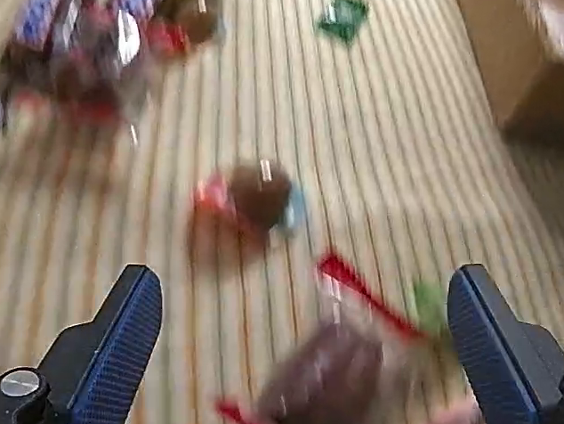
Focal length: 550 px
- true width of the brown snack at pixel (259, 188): 0.026 meters
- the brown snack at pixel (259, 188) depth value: 0.217 meters
